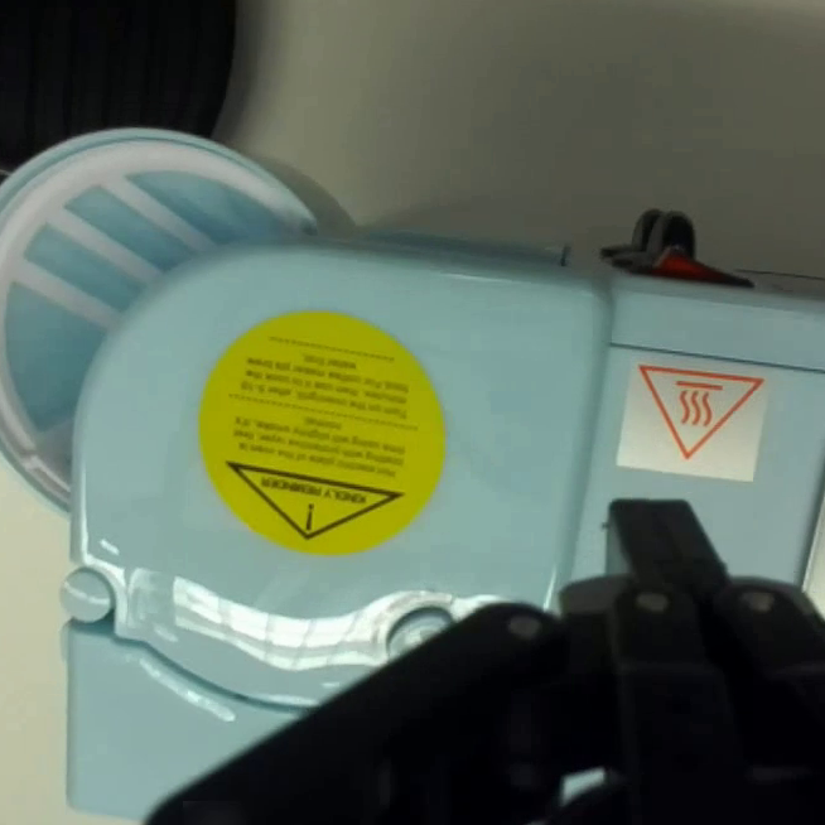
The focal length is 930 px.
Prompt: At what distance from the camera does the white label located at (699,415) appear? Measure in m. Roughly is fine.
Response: 0.24 metres

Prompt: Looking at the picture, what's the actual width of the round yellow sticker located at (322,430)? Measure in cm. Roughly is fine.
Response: 6 centimetres

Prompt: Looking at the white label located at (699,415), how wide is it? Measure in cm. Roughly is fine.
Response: 3 centimetres

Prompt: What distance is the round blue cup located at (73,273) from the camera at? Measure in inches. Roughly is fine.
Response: 11 inches

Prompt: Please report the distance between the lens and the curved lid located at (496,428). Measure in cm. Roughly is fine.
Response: 24 centimetres

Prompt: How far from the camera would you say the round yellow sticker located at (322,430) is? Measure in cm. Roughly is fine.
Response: 24 centimetres

